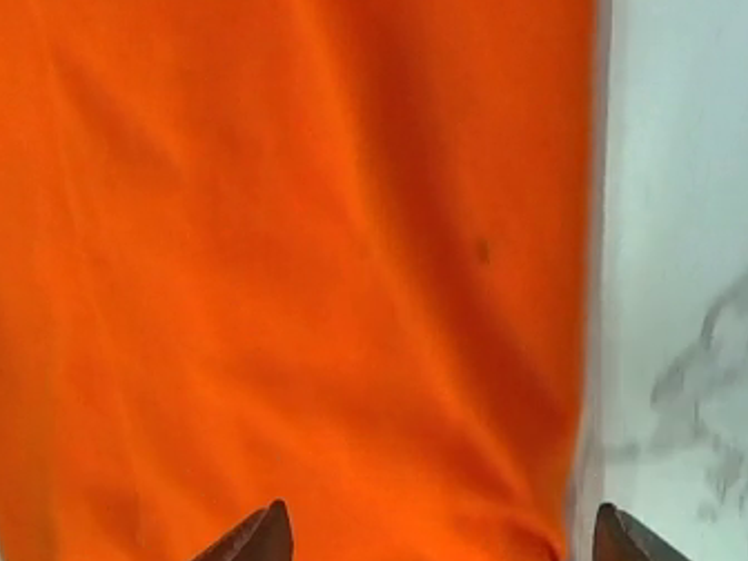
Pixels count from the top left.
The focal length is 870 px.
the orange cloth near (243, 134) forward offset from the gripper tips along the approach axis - 8.3 cm
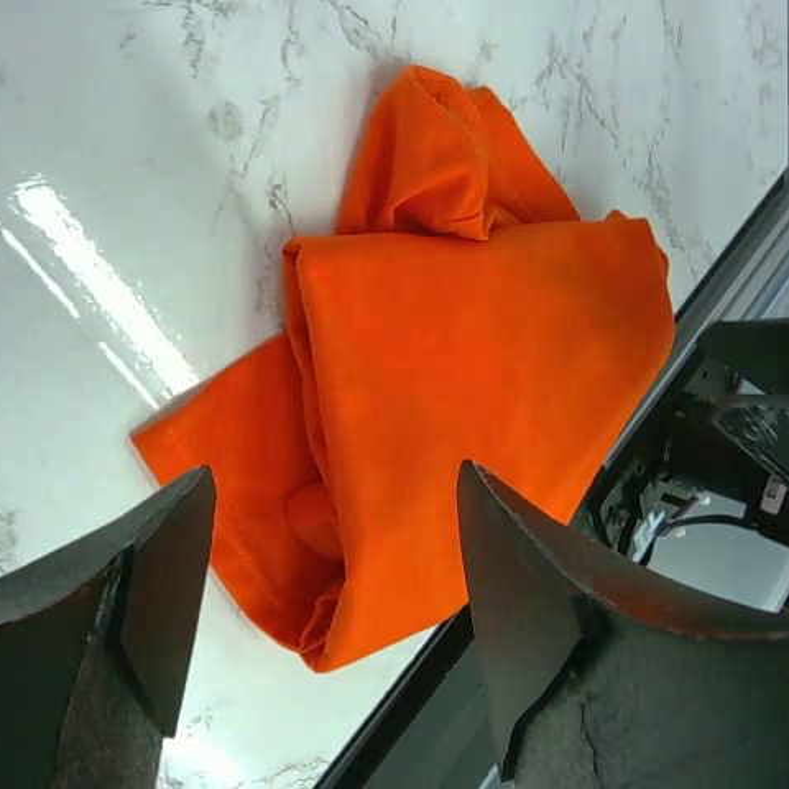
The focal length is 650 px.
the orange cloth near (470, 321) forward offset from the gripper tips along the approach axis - 10.6 cm
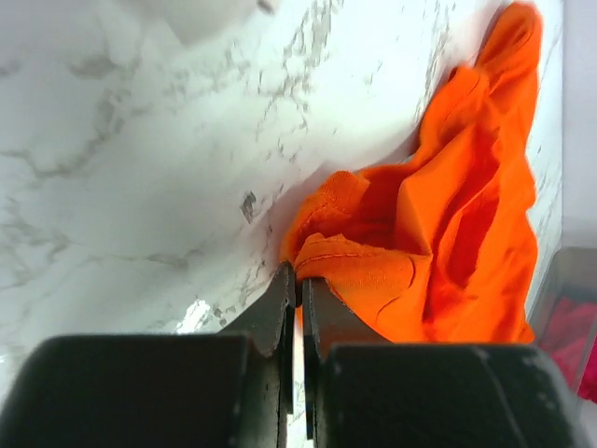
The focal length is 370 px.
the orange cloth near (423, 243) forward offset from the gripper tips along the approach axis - 3.4 cm
